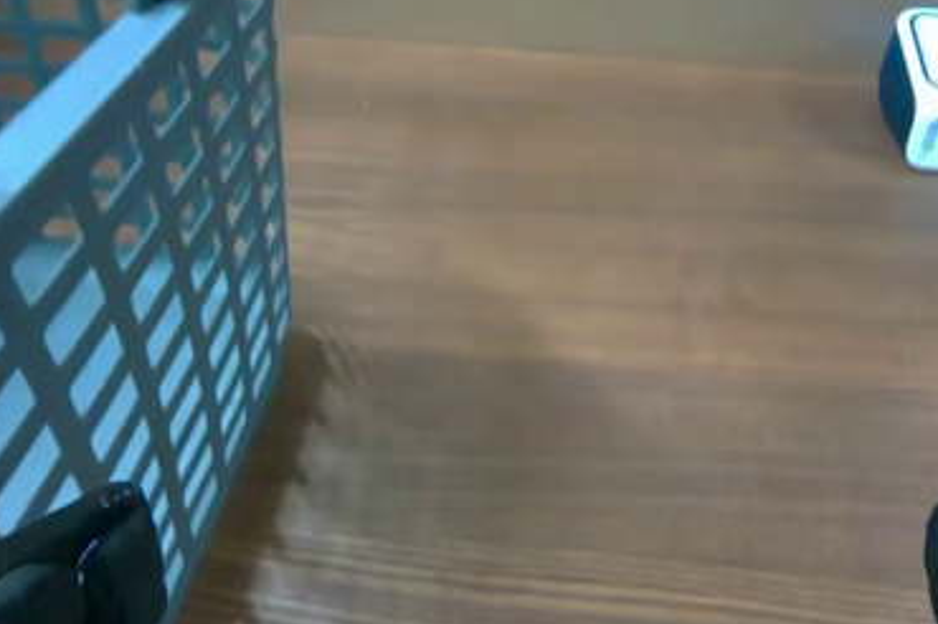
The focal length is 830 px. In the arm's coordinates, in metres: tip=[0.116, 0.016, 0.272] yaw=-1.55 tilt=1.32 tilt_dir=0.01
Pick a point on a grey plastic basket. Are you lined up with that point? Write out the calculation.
Grey plastic basket: pixel (16, 320)
Where the gripper would land if it went straight down: below the image
Offset right in the image ~ -0.126 m
Offset up in the image ~ 0.085 m
Image right, in the arm's axes = (cos(yaw), sin(yaw)) = (cos(-1.55), sin(-1.55)) = (0.021, -1.000)
Image up, in the arm's axes = (-sin(yaw), cos(yaw)) = (1.000, 0.021)
Move = offset right * image right + offset up * image up = -0.126 * (0.021, -1.000) + 0.085 * (1.000, 0.021) = (0.082, 0.128) m
Target = tip + move = (0.116, 0.016) + (0.082, 0.128) = (0.198, 0.144) m
Distance to move = sqrt(0.082**2 + 0.128**2) = 0.152 m
Lined up (within 0.02 m)? 0.152 >= 0.02, so no
